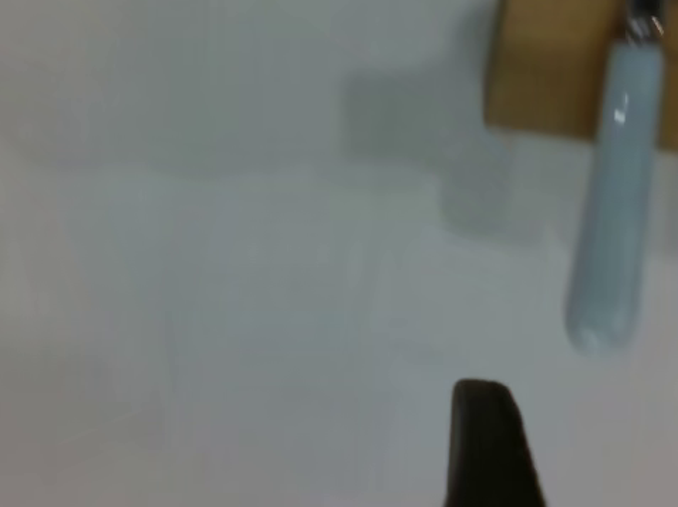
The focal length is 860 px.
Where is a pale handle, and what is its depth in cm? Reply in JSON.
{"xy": [603, 311], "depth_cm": 17.5}
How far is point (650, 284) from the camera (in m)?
0.228
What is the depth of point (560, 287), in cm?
23.3
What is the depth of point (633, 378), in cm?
24.0
